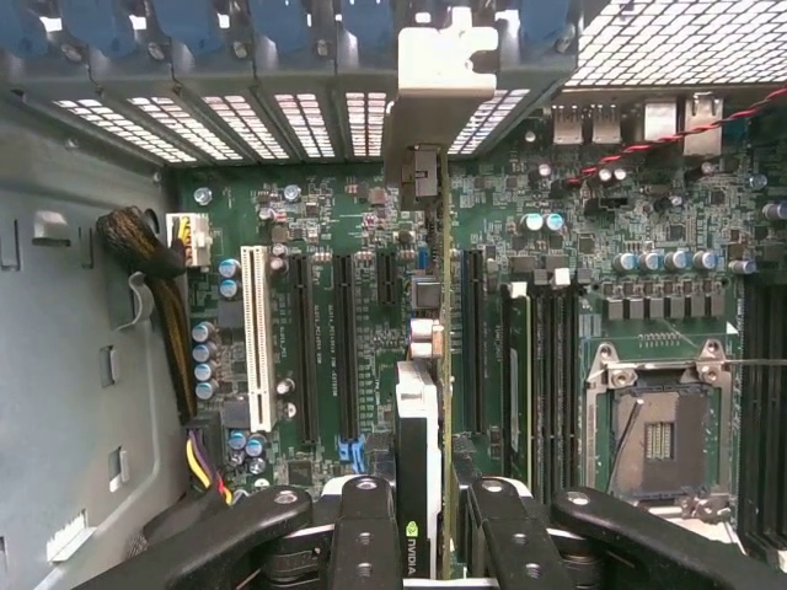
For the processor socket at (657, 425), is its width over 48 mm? Yes
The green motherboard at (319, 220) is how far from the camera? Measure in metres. 0.231 m
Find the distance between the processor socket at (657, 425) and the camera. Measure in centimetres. 24.4 cm
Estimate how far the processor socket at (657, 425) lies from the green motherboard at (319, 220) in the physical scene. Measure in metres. 0.198 m
